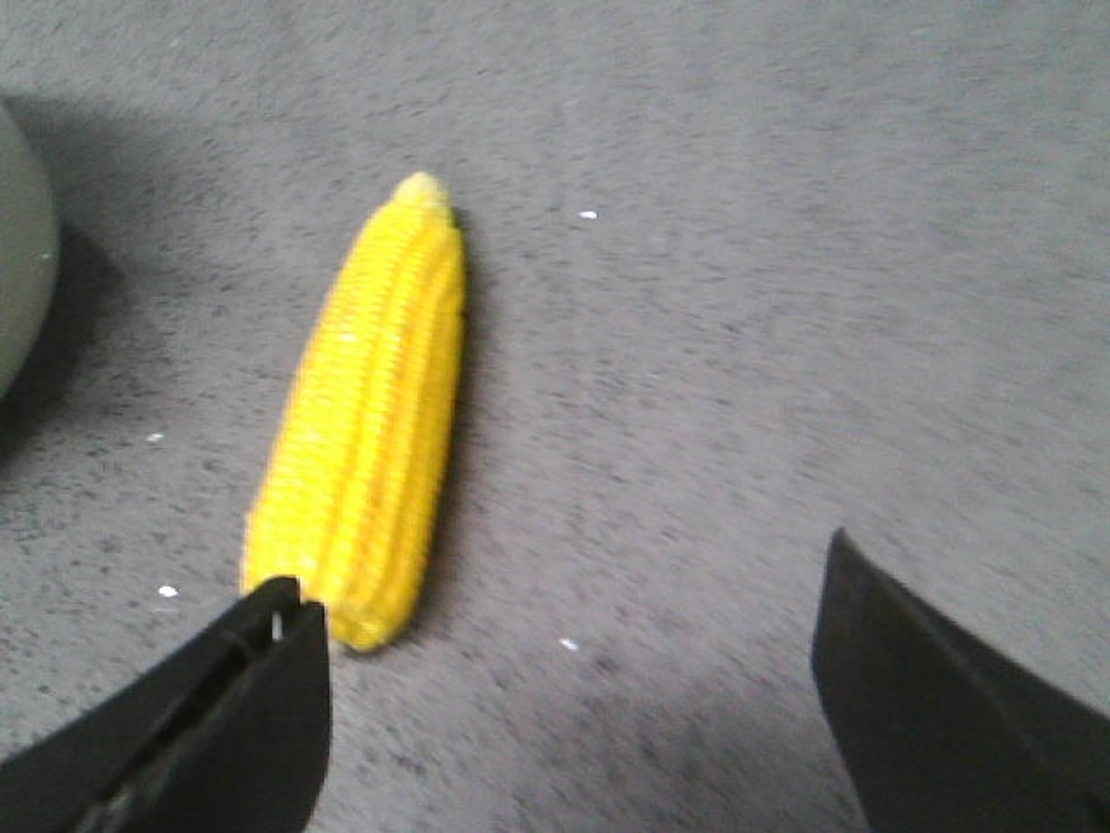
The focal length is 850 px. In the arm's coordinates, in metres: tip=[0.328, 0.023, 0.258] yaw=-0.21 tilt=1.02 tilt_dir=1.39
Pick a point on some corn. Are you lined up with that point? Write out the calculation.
Corn: pixel (340, 519)
Spot straight below the gripper: below the image
Gap right in the image ≈ -0.065 m
Gap up in the image ≈ 0.071 m
Image right, in the arm's axes = (cos(yaw), sin(yaw)) = (cos(-0.21), sin(-0.21)) = (0.978, -0.208)
Image up, in the arm's axes = (-sin(yaw), cos(yaw)) = (0.208, 0.978)
Move = gap right × image right + gap up × image up = -0.065 × (0.978, -0.208) + 0.071 × (0.208, 0.978) = (-0.049, 0.083) m
New position = tip + move = (0.328, 0.023) + (-0.049, 0.083) = (0.279, 0.106) m
Distance to move = √((-0.049)² + 0.083²) = 0.096 m
Lined up (within 0.02 m)? 0.096 ≥ 0.02, so no
